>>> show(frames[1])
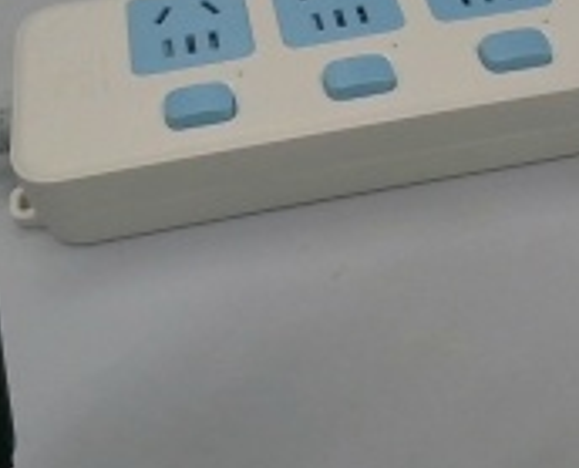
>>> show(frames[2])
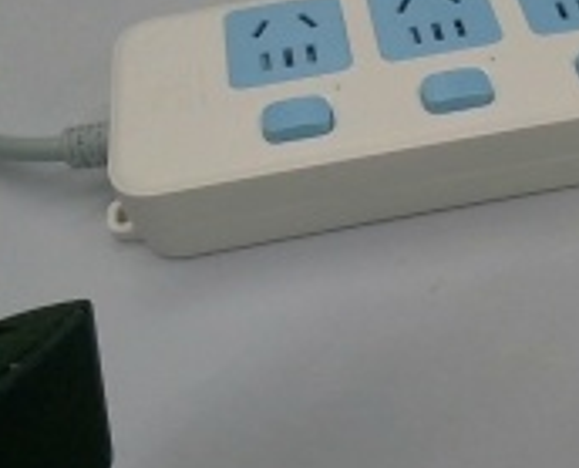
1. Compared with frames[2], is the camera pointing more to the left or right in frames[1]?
Right
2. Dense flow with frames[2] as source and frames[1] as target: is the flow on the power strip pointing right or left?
Left
